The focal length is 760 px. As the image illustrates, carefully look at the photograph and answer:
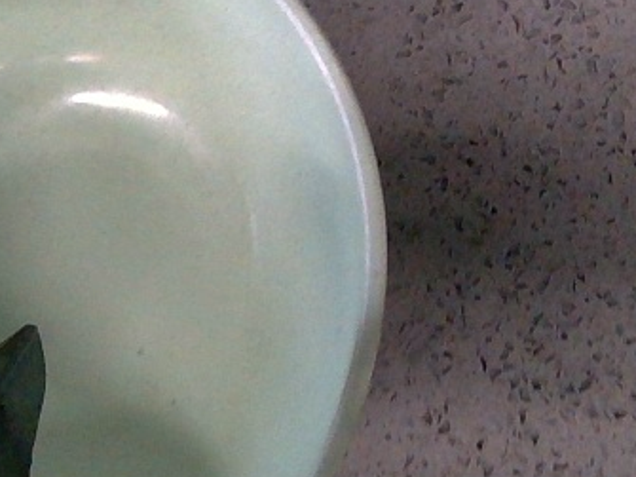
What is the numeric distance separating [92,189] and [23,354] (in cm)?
7.7

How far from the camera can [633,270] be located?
15.8 cm

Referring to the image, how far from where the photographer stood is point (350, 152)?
0.103 metres

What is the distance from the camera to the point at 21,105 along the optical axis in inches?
6.26

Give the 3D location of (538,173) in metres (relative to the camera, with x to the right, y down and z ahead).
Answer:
(0.046, -0.014, 0.161)

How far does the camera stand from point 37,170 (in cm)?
16.5

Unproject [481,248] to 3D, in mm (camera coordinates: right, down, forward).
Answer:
(34, 2, 160)

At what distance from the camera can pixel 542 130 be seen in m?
0.161

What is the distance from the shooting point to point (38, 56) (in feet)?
0.497

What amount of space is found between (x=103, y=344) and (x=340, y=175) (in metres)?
0.080

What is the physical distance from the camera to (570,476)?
0.510 ft

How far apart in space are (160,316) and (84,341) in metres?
0.018

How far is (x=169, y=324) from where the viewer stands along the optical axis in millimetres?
162

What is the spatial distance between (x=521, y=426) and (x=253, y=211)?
6.9 centimetres

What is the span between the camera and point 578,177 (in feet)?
0.525

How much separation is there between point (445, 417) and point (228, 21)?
90 mm

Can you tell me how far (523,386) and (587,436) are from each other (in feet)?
0.050

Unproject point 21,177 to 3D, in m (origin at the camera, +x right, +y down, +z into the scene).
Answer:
(-0.066, -0.014, 0.165)
